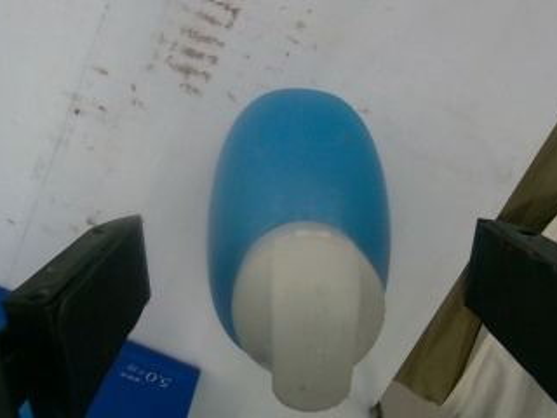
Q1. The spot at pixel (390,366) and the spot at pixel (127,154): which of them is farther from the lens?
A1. spot at pixel (390,366)

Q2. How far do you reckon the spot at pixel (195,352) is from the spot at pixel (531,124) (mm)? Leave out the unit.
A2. 289

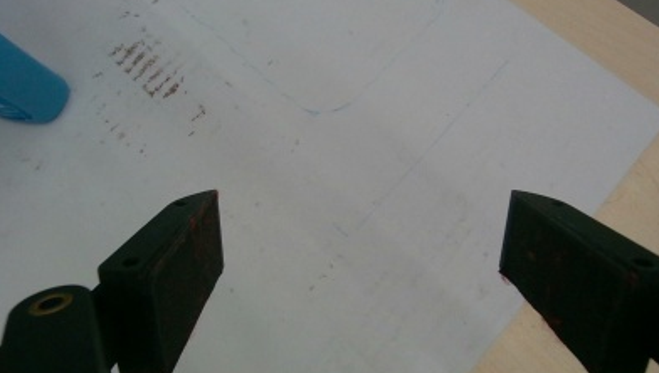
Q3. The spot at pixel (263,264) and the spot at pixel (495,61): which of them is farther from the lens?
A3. spot at pixel (495,61)

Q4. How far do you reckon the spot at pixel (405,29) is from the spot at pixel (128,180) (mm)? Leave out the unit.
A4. 272

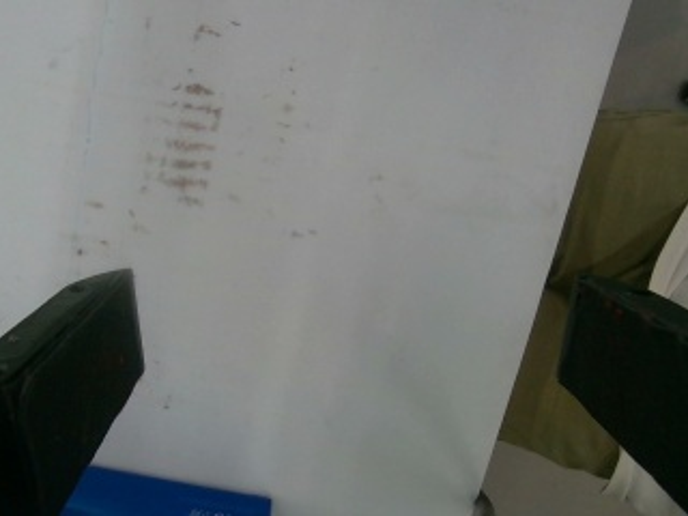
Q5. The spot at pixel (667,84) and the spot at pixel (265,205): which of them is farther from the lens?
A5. spot at pixel (667,84)

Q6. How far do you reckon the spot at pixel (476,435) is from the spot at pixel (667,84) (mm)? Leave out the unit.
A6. 936

